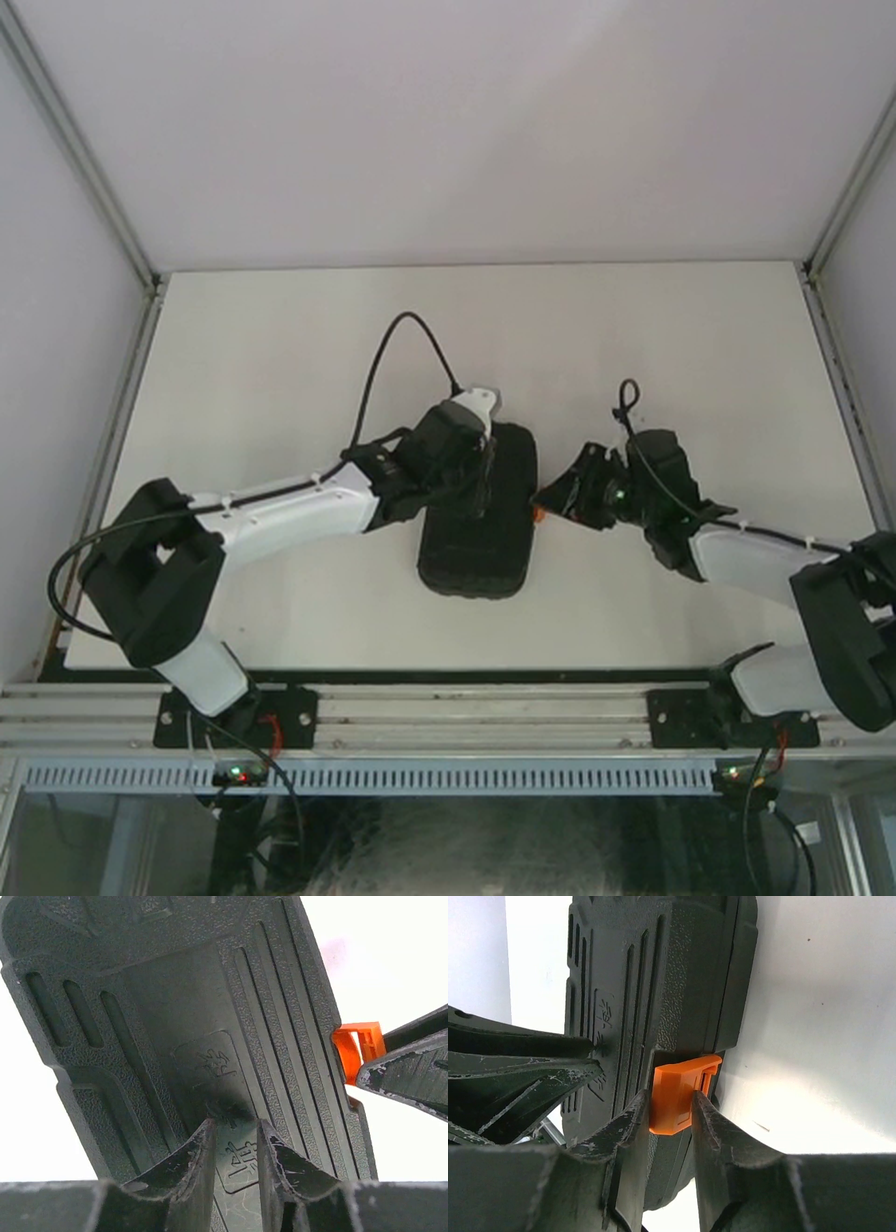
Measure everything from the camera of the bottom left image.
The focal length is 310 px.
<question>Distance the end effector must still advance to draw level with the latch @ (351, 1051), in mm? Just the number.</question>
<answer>31</answer>
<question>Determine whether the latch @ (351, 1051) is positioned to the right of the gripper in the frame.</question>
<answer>yes</answer>
